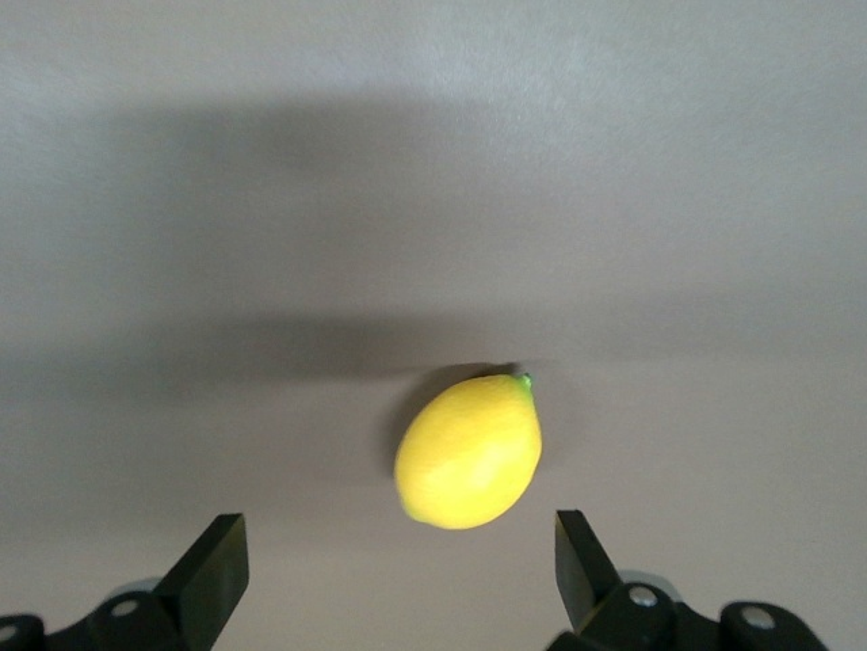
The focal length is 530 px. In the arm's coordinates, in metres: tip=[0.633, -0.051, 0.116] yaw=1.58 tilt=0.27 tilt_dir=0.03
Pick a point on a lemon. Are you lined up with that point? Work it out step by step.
Lemon: pixel (470, 448)
Going straight down, the gripper lands at: (411, 370)
Offset right in the picture ≈ 0.026 m
Offset up in the picture ≈ -0.011 m
Picture right, in the arm's axes = (cos(yaw), sin(yaw)) = (cos(1.58), sin(1.58)) = (-0.009, 1.000)
Picture up, in the arm's axes = (-sin(yaw), cos(yaw)) = (-1.000, -0.009)
Move = offset right · picture right + offset up · picture up = 0.026 · (-0.009, 1.000) + (-0.011) · (-1.000, -0.009) = (0.011, 0.026) m
Target = tip + move = (0.633, -0.051) + (0.011, 0.026) = (0.644, -0.025) m
Length of the move = √(0.011² + 0.026²) = 0.028 m
Lined up (within 0.02 m)? 0.028 ≥ 0.02, so no
